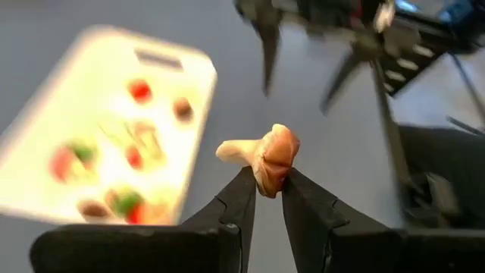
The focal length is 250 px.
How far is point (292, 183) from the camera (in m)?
0.09
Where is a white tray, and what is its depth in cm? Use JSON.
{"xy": [81, 95], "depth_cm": 26.3}
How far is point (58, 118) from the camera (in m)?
0.24
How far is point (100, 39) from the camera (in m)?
0.27
